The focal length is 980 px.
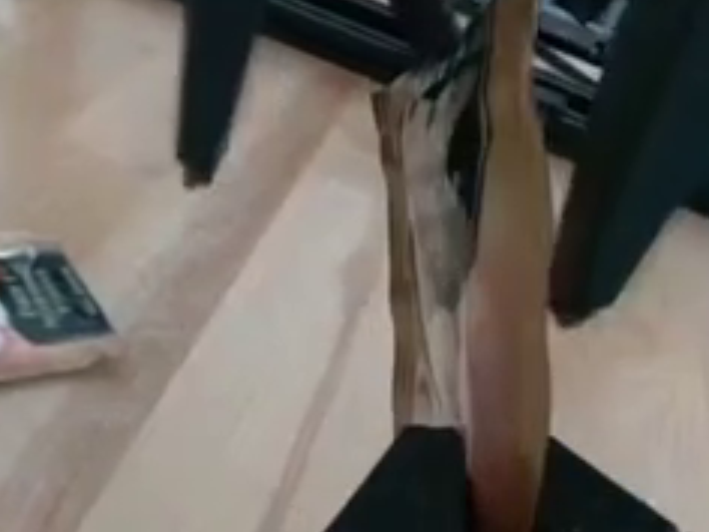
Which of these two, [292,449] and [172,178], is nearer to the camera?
[292,449]

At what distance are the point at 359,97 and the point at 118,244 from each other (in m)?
0.208

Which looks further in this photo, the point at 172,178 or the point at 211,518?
the point at 172,178

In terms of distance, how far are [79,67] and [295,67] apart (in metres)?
0.124

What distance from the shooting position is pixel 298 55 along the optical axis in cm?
53.9

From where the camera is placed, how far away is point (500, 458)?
0.091 metres

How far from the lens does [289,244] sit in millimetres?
381

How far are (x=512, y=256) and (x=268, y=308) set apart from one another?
250mm

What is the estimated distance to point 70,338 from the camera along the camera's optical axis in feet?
0.960

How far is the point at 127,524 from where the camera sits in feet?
0.816

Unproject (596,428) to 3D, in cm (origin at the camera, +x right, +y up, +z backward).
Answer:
(8.7, -5.8, -34.7)

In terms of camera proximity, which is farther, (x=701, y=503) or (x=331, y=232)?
(x=331, y=232)

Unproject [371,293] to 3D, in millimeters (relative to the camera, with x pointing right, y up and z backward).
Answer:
(6, -10, -372)

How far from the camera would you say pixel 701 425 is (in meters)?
0.371

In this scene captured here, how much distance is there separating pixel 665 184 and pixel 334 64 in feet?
1.405

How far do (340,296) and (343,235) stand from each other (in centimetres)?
4.2

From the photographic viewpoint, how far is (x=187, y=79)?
12.3 cm

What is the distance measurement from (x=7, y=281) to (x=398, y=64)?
0.965 ft

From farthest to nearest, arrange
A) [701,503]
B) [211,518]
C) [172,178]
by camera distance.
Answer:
[172,178], [701,503], [211,518]

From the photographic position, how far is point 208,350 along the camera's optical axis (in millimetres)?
316

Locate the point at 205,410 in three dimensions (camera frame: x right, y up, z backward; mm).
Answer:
(-44, -43, -292)

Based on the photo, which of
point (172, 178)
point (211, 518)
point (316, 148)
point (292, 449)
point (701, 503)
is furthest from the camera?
point (316, 148)

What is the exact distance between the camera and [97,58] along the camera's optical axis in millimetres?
460
